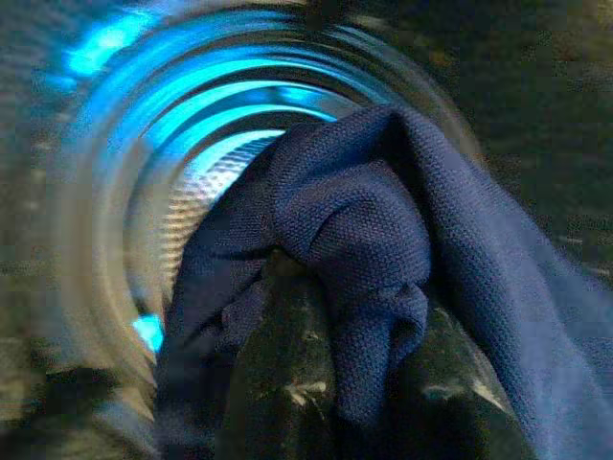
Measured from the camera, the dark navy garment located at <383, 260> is 6.2cm away.
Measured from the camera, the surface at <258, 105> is 50.8cm away.
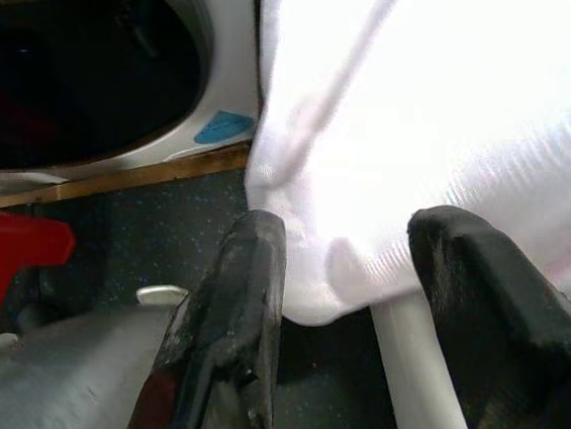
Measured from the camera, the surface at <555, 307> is 6.1cm away.
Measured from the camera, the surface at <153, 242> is 65.7cm away.
